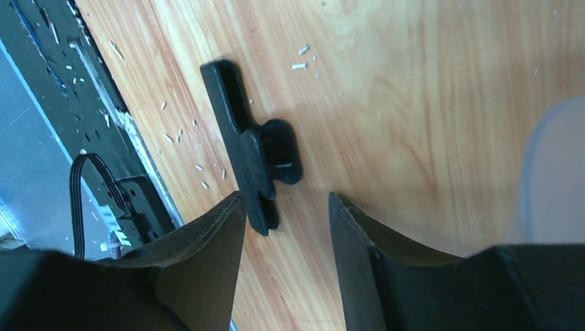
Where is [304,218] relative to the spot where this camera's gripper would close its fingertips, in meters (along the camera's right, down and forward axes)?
(0.014, 0.013, 0.019)

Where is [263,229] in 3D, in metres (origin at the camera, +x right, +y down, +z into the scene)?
(-0.015, 0.038, 0.172)

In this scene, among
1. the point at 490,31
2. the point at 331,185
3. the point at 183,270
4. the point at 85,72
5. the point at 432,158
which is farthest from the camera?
the point at 85,72

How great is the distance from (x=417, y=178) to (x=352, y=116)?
38mm

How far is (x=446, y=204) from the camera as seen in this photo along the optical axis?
124 millimetres

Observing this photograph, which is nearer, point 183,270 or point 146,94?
point 183,270

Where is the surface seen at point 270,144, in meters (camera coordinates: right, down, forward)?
(-0.009, -0.010, 0.146)

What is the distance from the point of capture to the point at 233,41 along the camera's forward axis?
0.141 m

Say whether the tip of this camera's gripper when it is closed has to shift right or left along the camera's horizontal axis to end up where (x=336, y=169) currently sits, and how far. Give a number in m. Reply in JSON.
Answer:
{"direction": "right", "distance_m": 0.029}

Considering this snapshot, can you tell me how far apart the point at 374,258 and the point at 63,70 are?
0.860 feet

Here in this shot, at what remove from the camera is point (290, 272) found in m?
0.196

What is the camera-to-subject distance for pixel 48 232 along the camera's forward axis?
43.1 centimetres

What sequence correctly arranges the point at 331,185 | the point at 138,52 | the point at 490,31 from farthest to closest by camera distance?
the point at 138,52 > the point at 331,185 > the point at 490,31

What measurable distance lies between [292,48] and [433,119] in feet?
0.214

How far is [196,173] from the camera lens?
7.86 inches

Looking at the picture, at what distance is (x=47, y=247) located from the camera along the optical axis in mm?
474

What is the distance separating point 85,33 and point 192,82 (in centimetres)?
9.4

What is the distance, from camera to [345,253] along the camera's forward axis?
0.113m

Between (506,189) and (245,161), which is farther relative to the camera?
(245,161)

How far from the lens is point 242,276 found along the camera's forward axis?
0.746 ft

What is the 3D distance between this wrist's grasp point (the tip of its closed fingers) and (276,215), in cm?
2.9

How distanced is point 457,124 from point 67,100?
27.4cm

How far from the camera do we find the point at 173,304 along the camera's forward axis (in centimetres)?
6.1

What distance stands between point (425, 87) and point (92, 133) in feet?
0.821

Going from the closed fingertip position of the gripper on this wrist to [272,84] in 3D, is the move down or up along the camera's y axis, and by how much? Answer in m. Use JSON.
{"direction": "up", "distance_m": 0.056}

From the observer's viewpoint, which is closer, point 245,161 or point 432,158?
point 432,158

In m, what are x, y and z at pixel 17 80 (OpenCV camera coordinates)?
(-0.246, -0.076, 0.266)
